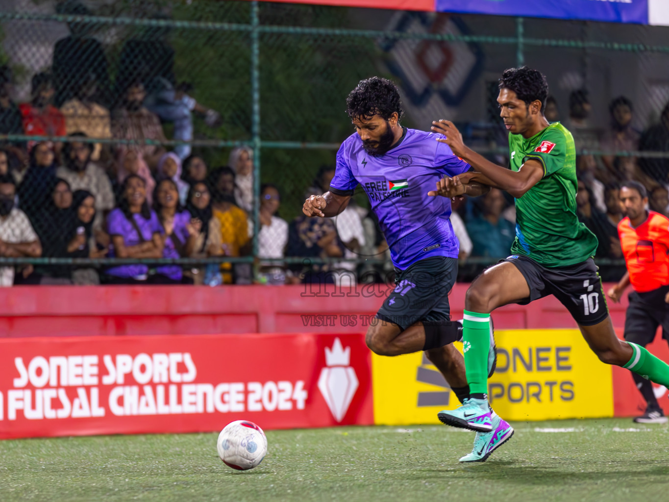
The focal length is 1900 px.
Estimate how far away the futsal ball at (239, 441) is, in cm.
1000.0
